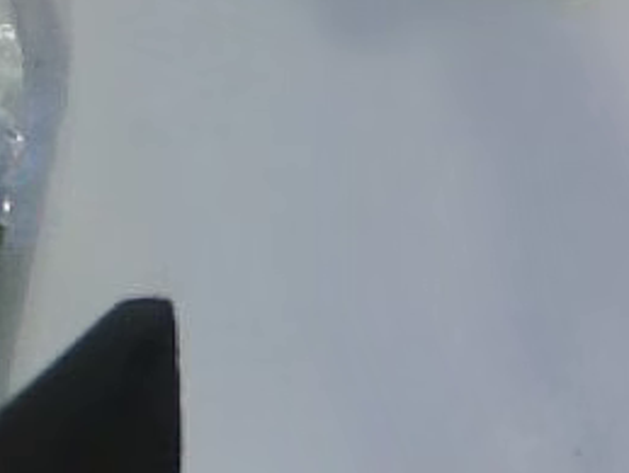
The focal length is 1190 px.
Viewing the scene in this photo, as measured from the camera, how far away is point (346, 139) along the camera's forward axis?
0.34 metres

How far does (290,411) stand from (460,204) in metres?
0.07

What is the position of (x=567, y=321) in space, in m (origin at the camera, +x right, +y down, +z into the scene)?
(0.072, 0.024, 0.343)

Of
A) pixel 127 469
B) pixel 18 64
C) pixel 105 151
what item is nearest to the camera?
pixel 127 469

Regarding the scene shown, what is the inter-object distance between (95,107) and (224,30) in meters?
0.04

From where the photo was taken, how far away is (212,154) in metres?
0.34

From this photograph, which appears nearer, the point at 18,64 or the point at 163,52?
the point at 18,64

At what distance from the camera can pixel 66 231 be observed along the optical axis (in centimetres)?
33.2

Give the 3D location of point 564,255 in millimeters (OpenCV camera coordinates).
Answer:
(72, 6, 344)

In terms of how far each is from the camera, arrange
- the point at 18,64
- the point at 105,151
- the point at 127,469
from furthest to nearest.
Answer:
the point at 105,151
the point at 18,64
the point at 127,469

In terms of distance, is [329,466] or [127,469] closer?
[127,469]

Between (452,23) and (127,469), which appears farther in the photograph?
(452,23)

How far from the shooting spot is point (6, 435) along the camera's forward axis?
9.5cm

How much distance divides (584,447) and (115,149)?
6.09 inches

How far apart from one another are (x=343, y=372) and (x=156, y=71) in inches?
3.87

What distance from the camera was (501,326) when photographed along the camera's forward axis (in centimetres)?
34.2

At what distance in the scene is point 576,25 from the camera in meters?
0.35

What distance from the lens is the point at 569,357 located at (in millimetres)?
343

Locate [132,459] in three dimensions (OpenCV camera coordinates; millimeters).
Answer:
(-15, 19, 108)

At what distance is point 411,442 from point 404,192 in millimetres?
68

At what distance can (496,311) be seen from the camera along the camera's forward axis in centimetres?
34.2

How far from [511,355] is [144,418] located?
0.793ft

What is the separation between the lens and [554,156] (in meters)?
0.35
